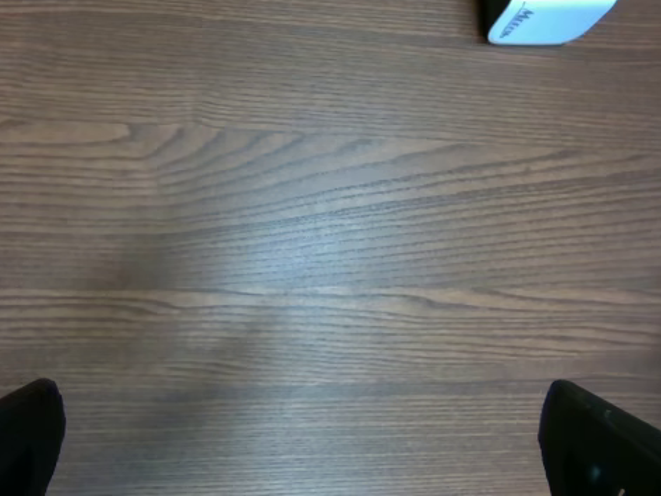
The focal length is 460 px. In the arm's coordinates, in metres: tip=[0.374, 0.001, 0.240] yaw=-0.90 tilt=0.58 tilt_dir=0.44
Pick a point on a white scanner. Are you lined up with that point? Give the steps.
White scanner: pixel (533, 17)
Spot straight below the gripper: (242, 326)
Offset right in the image ≈ 0.219 m
Offset up in the image ≈ 0.241 m
Image right, in the arm's axes = (cos(yaw), sin(yaw)) = (cos(-0.90), sin(-0.90)) = (0.622, -0.783)
Image up, in the arm's axes = (-sin(yaw), cos(yaw)) = (0.783, 0.622)
Move = offset right × image right + offset up × image up = 0.219 × (0.622, -0.783) + 0.241 × (0.783, 0.622) = (0.325, -0.022) m
Goal = tip + move = (0.374, 0.001) + (0.325, -0.022) = (0.699, -0.021) m
Length of the move = √(0.325² + (-0.022)²) = 0.326 m
Lined up (within 0.02 m)? 0.326 ≥ 0.02, so no
